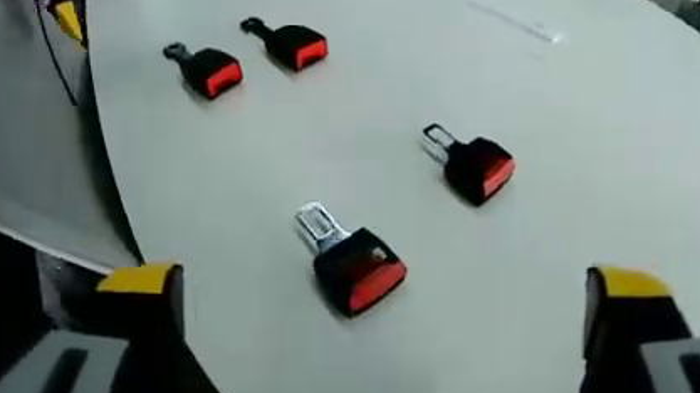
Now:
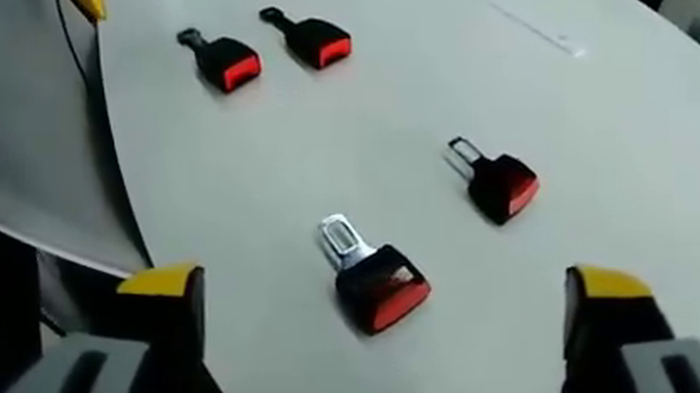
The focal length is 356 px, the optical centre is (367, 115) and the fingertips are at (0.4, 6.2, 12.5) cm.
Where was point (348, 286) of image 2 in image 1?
[325, 269]
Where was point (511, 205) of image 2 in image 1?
[486, 186]
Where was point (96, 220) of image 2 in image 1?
[91, 222]
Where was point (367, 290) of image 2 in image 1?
[344, 272]
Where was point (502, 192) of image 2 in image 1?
[477, 173]
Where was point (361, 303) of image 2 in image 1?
[339, 285]
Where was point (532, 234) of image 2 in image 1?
[511, 213]
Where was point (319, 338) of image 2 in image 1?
[300, 321]
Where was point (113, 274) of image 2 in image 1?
[101, 272]
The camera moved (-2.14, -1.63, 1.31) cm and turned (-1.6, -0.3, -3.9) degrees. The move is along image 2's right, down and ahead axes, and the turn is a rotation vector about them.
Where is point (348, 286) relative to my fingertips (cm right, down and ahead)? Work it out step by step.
Same point in image 1: (325, 269)
Lens distortion: too large to triangulate
Depth: about 20.5 cm
Right of the camera: about -1.2 cm
Down from the camera: about 10.7 cm
From the fingertips = (right, down, depth) - fingertips = (-1.2, 10.7, 20.5) - (0.4, 6.2, 12.5) = (-1.6, 4.5, 8.0) cm
Between the fingers? no
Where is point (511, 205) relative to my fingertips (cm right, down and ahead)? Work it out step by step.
Same point in image 1: (486, 186)
Lens distortion: too large to triangulate
Depth: about 25.6 cm
Right of the camera: about 11.2 cm
Down from the camera: about 7.0 cm
From the fingertips = (right, down, depth) - fingertips = (11.2, 7.0, 25.6) - (0.4, 6.2, 12.5) = (10.8, 0.8, 13.1) cm
Between the fingers? no
